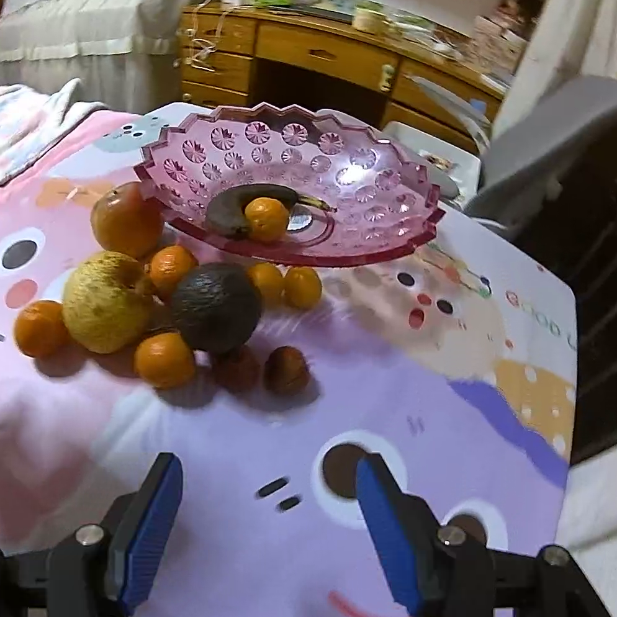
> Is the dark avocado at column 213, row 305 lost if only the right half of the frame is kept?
Yes.
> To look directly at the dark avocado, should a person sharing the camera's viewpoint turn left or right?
Left.
